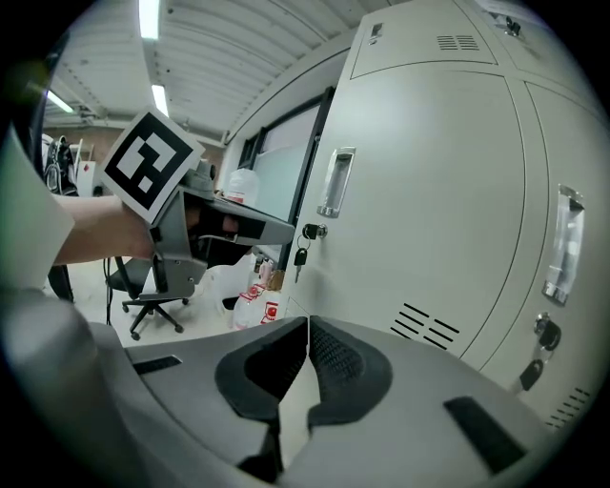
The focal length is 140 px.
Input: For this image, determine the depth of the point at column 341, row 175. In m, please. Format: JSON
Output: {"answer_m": 0.199}
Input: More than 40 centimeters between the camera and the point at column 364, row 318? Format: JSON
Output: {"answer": false}
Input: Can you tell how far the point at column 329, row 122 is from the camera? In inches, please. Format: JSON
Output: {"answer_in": 8.7}
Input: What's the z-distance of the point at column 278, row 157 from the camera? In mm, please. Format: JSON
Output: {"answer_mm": 1911}
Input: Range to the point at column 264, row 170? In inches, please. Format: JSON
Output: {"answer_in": 86.8}
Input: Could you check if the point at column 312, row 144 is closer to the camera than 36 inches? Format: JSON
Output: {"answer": false}
